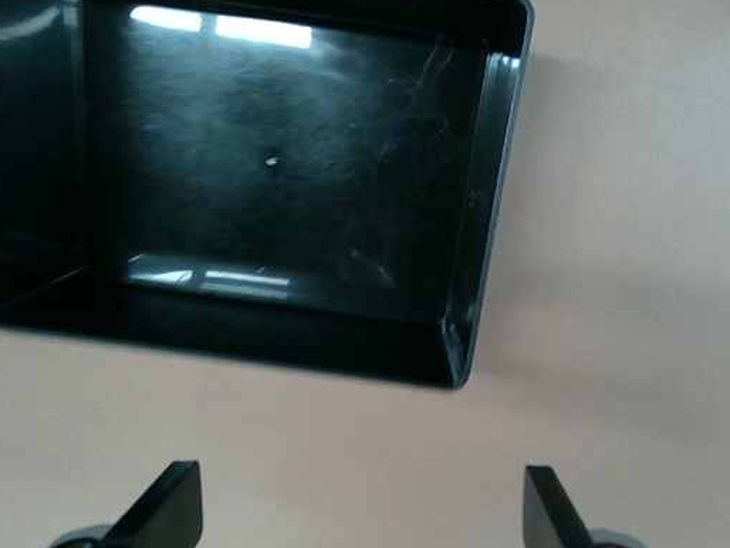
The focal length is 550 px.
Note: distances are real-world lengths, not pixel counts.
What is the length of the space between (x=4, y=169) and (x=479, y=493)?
44.3 centimetres

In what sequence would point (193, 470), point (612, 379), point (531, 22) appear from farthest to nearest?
point (612, 379), point (531, 22), point (193, 470)

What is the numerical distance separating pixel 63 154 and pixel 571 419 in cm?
45.7

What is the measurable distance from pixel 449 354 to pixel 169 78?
29.2 centimetres

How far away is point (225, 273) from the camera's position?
45.4cm

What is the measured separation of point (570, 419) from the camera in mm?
455

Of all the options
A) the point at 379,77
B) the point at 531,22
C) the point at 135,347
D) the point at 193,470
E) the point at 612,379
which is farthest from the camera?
the point at 612,379

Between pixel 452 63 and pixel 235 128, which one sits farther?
pixel 235 128

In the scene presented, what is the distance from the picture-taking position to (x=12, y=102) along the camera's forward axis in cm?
38.0

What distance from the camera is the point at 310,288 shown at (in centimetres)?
45.0

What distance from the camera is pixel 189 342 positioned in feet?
1.258

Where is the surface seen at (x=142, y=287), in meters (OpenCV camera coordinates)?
(-0.182, 0.011, 0.463)

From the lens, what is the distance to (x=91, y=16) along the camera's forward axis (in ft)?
1.366

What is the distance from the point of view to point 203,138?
42.8cm

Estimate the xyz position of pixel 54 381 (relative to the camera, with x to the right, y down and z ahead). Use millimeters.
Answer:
(-268, 93, 492)

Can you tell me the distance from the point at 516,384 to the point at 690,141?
0.232 metres

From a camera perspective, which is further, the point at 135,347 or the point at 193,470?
the point at 135,347

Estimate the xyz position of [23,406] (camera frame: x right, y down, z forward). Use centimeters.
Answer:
(-30.0, 11.7, 50.1)

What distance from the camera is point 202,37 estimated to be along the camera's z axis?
0.410m

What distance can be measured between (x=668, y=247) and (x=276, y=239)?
1.011 ft

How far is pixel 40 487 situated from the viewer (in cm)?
52.0

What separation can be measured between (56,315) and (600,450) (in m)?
0.442

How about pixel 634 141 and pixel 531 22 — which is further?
pixel 634 141
